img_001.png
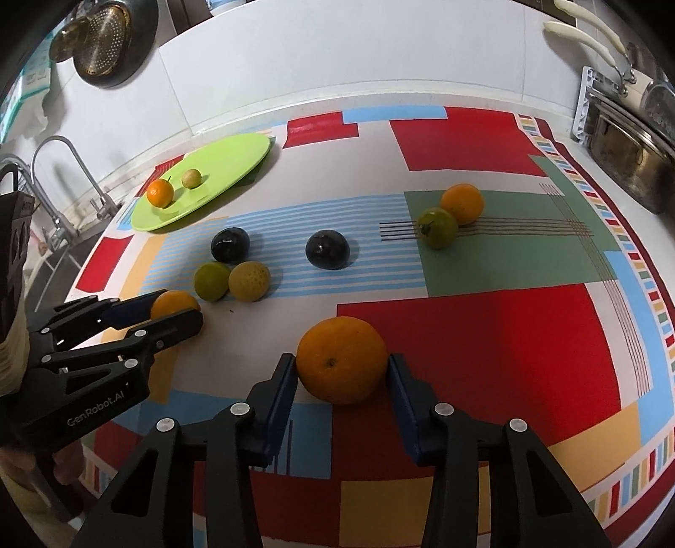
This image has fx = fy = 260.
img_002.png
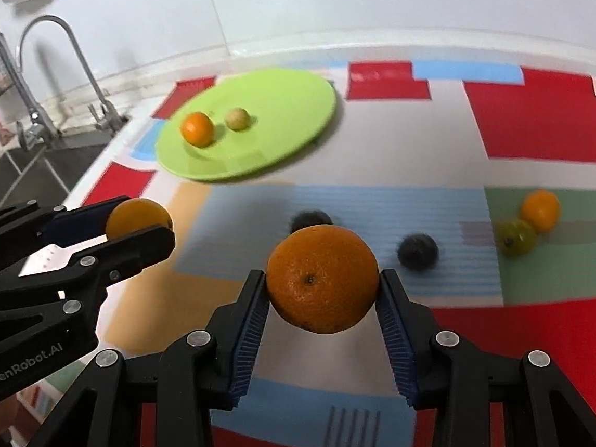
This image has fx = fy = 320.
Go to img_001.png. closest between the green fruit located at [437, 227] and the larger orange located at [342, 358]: The larger orange
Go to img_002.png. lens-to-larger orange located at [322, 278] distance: 3.9 inches
